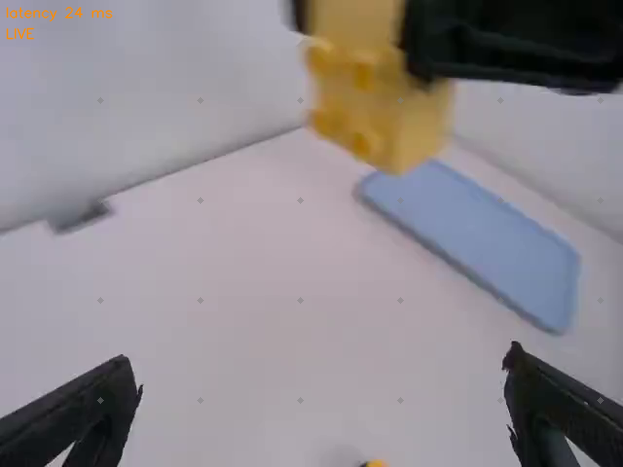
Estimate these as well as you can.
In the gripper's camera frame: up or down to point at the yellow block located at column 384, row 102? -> up
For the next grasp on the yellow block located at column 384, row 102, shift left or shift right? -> right
